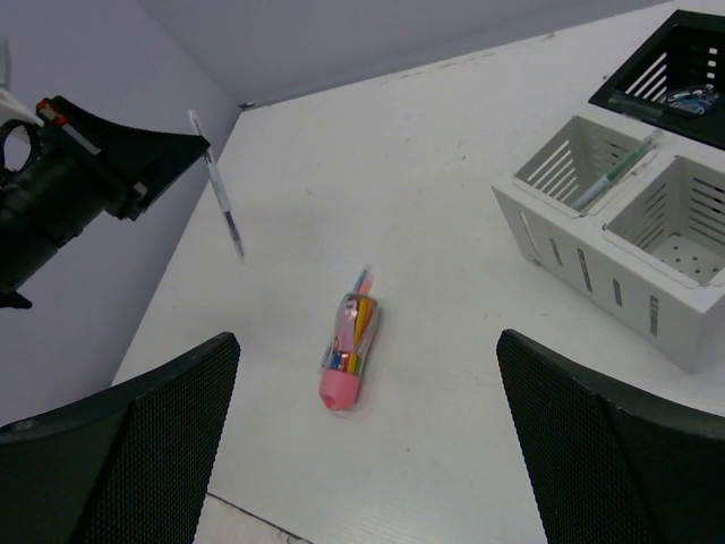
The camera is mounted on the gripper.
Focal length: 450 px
What is the depth value of the point at (233, 415), in millimeters? Leave out the unit.
591
quick q: the point at (440, 37) under 1500mm from the cam?
Yes.
how far is the point at (103, 313) from the point at (58, 206) in real life
Report lengths in millimeters. Leave out the unit.
555
Calculate the distance from the point at (323, 405) to the point at (233, 415). Report lengths in millimeters. Leave out the unit.
145
Does the point at (58, 206) sit beyond the 700mm mark from the camera?
No.
